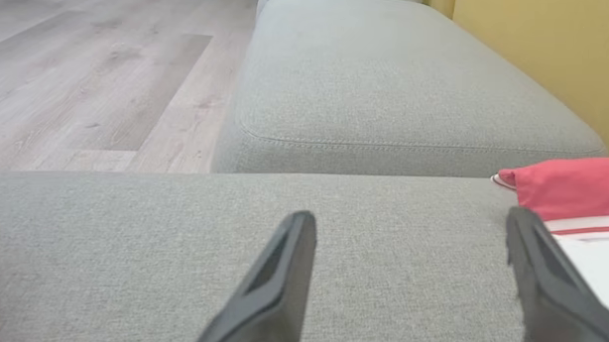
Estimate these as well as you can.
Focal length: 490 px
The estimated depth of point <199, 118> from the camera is 148.2 cm.
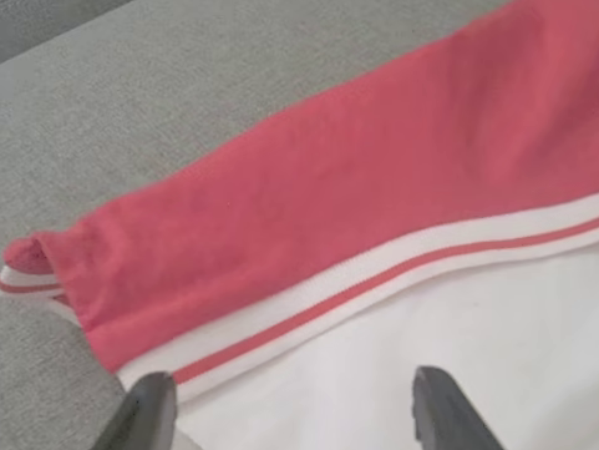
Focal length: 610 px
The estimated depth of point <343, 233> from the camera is 18.6 cm.
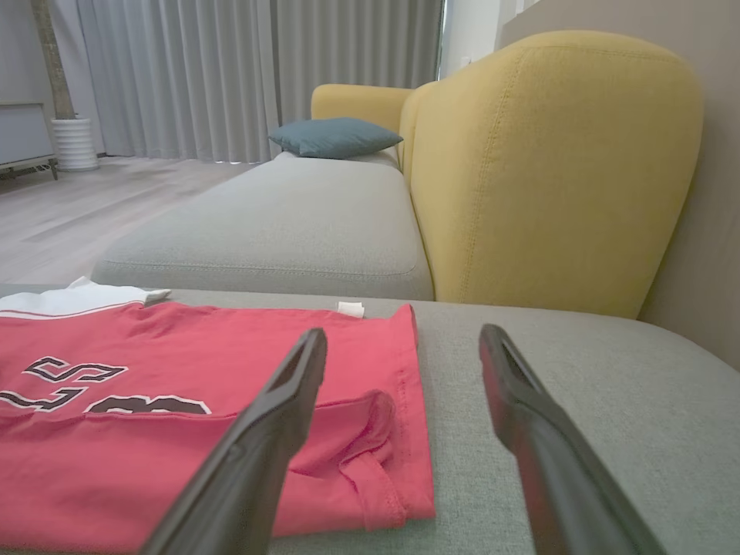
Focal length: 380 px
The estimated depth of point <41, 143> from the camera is 260.5 cm.
